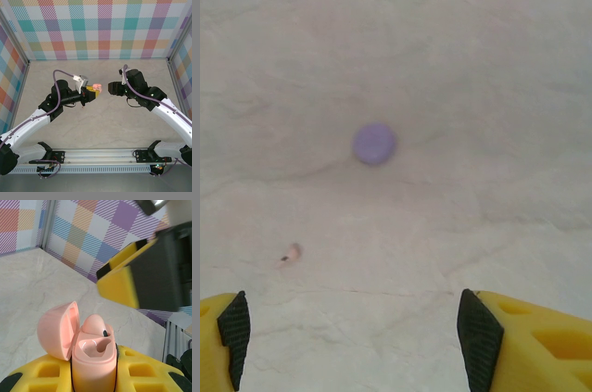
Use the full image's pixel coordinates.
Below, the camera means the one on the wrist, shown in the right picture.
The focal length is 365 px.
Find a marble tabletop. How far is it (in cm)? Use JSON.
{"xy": [499, 136], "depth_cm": 39.1}
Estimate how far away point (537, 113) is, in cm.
38.5
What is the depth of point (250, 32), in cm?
61.5
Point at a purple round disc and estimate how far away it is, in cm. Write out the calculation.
Position in the image: (374, 143)
Edges: (352, 144), (396, 144)
Size in pixels = 396 − 352 = 44 px
Physical size ≈ 5.2 cm
Depth = focal length × physical size ÷ size in pixels = 365 × 5.2 ÷ 44 = 43.1 cm
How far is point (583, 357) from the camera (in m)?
0.066
